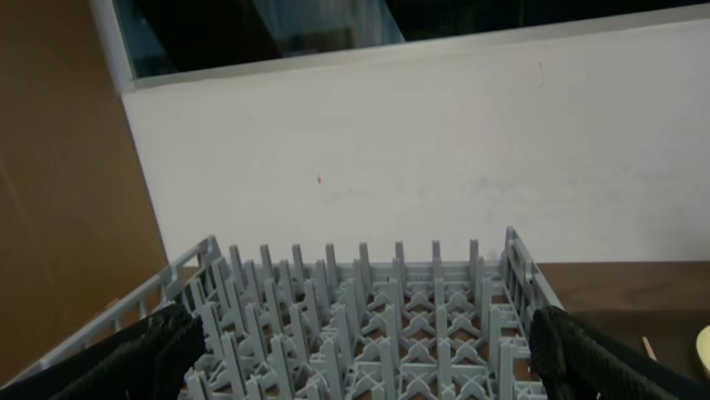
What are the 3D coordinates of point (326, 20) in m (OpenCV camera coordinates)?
(-0.052, -0.298, 0.596)

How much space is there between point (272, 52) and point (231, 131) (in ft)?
0.507

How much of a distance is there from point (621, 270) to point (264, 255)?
566 mm

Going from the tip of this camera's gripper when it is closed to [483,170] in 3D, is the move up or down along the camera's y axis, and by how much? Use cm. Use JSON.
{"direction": "up", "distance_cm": 8.2}

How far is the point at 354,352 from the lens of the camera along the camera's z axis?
42.7cm

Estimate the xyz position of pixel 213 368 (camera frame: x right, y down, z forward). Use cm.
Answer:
(-17.0, 19.7, 42.0)

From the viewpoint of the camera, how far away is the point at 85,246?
559 millimetres

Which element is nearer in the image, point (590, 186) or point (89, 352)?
point (89, 352)

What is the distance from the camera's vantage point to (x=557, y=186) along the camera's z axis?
57.2 cm

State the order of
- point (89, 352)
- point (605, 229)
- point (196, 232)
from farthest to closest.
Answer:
1. point (196, 232)
2. point (605, 229)
3. point (89, 352)

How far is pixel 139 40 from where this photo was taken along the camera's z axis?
0.657m

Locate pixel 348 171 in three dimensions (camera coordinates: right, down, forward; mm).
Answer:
(-15, -49, 620)

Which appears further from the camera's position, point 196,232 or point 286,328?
point 196,232

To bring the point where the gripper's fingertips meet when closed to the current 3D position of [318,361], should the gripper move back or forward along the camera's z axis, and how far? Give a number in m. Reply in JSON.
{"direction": "forward", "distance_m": 0.316}

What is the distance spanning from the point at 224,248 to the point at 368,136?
36.0 centimetres

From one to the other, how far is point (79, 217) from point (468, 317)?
0.591 metres

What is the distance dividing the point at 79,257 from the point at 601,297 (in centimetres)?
77.7

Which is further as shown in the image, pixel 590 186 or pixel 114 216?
pixel 114 216

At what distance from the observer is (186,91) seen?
0.624 meters

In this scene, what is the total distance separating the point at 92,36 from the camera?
583 millimetres

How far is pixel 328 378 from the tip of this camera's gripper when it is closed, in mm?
289

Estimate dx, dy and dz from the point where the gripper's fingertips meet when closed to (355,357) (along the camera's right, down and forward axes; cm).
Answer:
(-0.2, 15.2, 33.1)

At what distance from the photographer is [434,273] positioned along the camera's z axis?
0.517 m

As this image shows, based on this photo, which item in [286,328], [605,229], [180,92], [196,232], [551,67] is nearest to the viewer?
[286,328]

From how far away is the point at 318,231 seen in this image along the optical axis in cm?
66.1

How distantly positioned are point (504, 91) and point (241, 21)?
45.4 centimetres

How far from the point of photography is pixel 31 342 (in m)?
0.481
